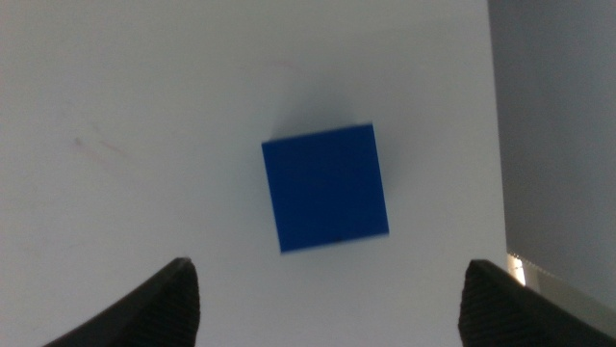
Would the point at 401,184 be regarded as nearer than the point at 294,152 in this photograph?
No

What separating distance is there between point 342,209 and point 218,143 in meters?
0.088

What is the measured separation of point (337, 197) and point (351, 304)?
0.288ft

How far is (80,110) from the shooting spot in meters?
0.238

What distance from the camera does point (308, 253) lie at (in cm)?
24.5

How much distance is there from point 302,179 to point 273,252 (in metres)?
0.072

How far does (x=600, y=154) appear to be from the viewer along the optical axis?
357mm

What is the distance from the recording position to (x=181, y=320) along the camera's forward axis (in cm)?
10.6

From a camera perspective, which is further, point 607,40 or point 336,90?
point 607,40

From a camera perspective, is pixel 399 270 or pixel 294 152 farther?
pixel 399 270

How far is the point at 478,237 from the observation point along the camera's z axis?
0.802 ft

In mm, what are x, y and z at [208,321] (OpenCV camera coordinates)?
(-53, 83, 248)

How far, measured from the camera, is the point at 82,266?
24.5cm

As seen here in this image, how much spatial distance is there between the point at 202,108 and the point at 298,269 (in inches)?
4.11

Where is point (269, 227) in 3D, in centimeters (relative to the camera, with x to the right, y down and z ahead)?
(-1.8, 2.9, 24.4)

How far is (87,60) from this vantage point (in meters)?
0.236

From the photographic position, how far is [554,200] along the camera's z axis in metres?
0.425

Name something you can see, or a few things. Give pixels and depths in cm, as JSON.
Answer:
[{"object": "blue cube", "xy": [325, 186], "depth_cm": 18.8}]
